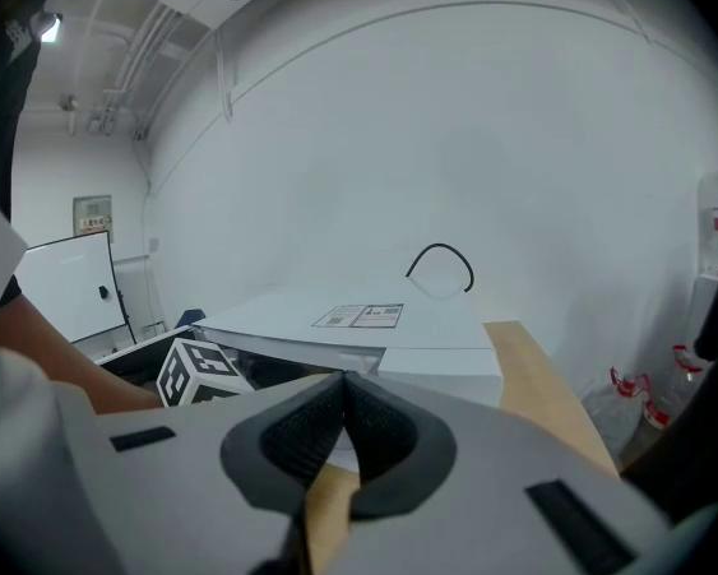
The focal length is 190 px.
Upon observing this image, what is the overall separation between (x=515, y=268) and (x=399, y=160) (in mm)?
540

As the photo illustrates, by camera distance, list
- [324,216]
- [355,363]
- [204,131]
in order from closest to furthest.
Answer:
[355,363] < [324,216] < [204,131]

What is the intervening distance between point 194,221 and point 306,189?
983mm

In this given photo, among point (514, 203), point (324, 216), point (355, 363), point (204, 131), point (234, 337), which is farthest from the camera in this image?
point (204, 131)

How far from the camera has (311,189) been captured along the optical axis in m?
0.711

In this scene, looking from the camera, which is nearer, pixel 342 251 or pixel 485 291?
pixel 485 291

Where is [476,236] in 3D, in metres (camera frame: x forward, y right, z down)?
(0.570, 0.388, -0.163)

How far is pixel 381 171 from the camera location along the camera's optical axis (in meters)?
0.610

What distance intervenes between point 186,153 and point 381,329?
1.831 meters

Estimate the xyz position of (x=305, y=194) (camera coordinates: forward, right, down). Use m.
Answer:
(0.726, -0.221, -0.386)

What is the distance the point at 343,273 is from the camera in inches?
30.05

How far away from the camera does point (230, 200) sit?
87.4 centimetres

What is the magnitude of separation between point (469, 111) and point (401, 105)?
9.53 inches

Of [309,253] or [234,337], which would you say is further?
[309,253]

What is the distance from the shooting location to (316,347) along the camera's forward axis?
18.1cm

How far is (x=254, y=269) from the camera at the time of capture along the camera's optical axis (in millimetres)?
926

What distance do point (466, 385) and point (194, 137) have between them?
1.854 metres

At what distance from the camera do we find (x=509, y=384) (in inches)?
13.22

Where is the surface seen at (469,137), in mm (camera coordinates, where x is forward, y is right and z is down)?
(483, 374, -488)

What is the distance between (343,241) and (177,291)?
1.710m

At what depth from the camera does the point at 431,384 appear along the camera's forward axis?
0.386 feet

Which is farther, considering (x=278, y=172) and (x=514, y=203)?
(x=278, y=172)

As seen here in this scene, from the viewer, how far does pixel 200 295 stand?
3.924ft
